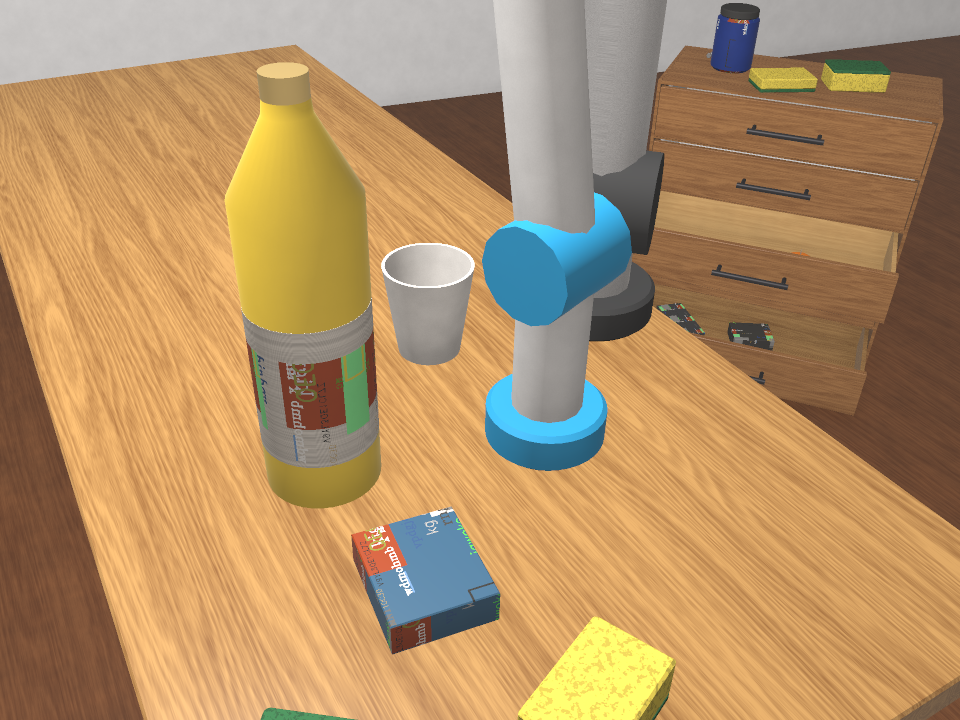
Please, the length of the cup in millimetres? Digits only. 111
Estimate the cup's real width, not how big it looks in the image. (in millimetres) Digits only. 68
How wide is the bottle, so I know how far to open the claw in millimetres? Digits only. 85
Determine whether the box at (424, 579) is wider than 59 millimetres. Yes.
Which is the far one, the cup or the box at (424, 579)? cup
